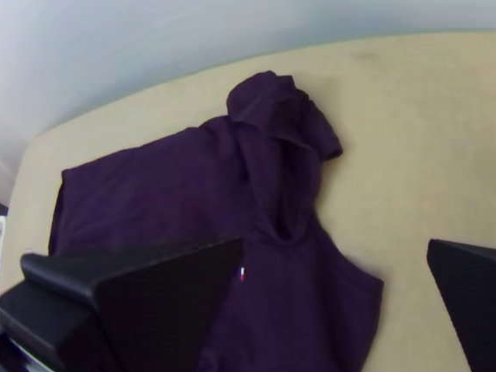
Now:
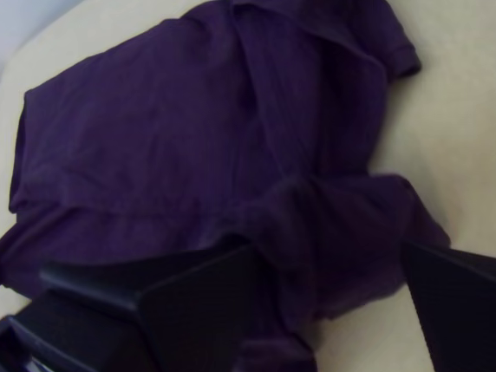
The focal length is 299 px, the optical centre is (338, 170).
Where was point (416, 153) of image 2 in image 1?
[343, 200]
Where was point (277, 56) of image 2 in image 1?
[257, 151]
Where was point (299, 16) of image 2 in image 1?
[267, 129]
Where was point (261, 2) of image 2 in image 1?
[248, 120]
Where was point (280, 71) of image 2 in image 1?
[259, 159]
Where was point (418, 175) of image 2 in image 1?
[345, 213]
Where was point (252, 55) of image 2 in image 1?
[244, 151]
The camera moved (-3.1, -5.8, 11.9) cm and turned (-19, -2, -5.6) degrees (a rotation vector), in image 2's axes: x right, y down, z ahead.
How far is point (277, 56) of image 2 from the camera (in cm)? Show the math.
Same point in image 1: (257, 151)
Lens distortion: too large to triangulate
Estimated depth ≈ 14.7 cm
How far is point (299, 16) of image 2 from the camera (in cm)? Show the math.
Same point in image 1: (267, 129)
Lens distortion: too large to triangulate
Estimated depth ≈ 14.0 cm
